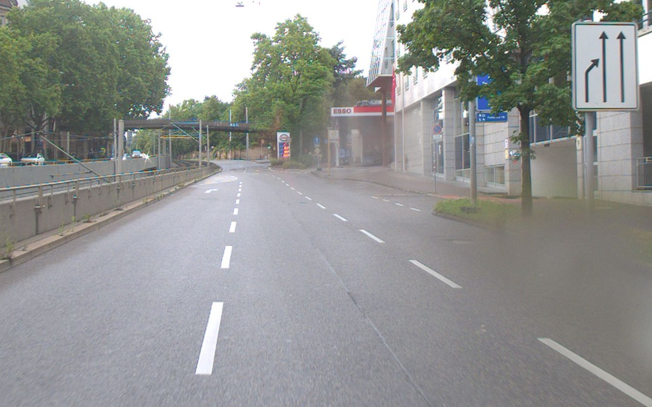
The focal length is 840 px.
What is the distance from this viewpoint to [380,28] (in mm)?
68958

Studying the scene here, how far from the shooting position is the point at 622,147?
2714 cm

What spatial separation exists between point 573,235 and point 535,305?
7160 millimetres

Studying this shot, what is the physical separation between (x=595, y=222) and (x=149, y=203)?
1495 cm

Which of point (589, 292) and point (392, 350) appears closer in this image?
point (392, 350)

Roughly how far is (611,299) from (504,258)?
381 cm

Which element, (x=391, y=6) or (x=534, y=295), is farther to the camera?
(x=391, y=6)

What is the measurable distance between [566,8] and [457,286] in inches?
415

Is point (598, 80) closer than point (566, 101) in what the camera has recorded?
Yes

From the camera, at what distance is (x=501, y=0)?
68.2 feet

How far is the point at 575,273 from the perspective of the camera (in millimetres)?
11741

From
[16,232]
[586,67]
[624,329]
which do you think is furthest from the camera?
[586,67]

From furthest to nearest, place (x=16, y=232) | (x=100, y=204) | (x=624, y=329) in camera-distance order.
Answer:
1. (x=100, y=204)
2. (x=16, y=232)
3. (x=624, y=329)

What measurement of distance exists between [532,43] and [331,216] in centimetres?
668

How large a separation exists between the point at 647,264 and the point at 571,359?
20.4ft

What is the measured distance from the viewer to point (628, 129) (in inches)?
1047

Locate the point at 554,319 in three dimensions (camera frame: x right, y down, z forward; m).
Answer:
(2.22, 1.07, 8.29)

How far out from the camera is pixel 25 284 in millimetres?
9913

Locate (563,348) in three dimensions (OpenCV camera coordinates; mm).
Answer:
(1936, 1126, 6994)

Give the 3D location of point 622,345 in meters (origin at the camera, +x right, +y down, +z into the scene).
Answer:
(2.51, 1.14, 7.25)

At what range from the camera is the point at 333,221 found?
20.6 meters

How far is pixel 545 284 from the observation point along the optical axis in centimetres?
1064

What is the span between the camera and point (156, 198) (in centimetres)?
3060
